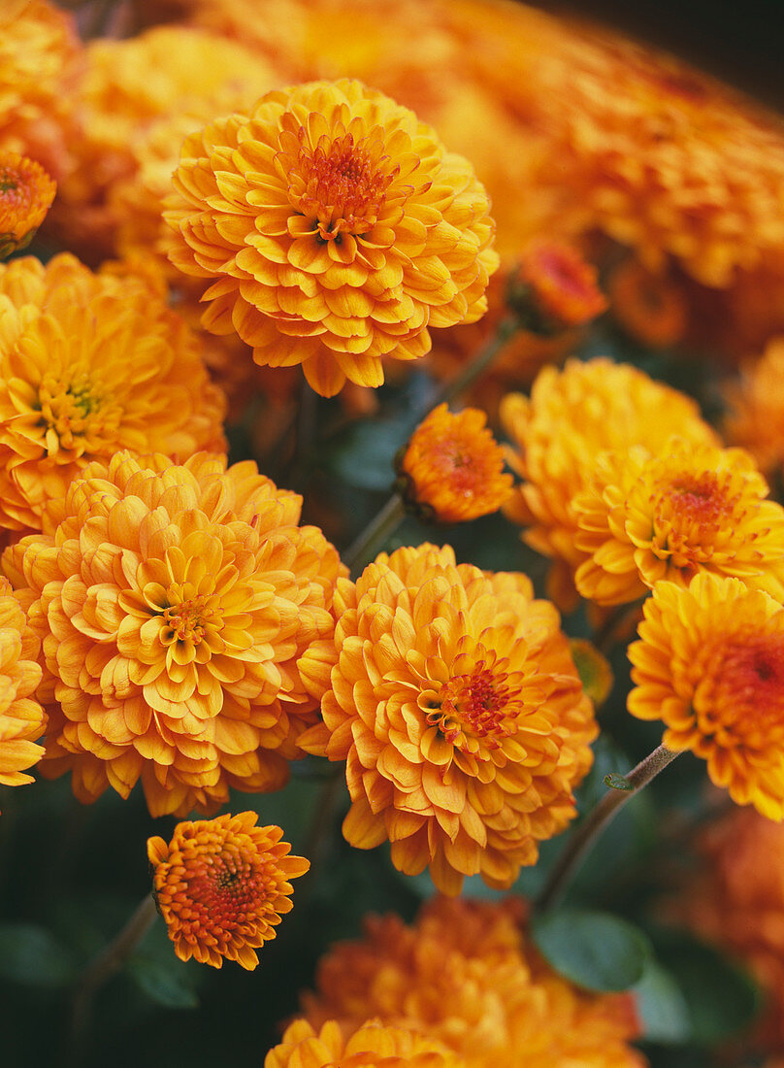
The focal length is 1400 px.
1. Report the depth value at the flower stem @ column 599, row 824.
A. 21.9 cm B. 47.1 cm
A.
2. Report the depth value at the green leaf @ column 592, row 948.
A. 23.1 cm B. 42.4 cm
A.
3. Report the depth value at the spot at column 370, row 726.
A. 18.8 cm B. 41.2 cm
A.
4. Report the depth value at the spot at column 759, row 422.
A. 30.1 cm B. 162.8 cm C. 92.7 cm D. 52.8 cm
A.
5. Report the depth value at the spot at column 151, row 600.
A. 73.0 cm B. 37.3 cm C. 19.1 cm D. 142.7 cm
C.
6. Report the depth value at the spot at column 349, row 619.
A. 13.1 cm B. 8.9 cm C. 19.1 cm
C.
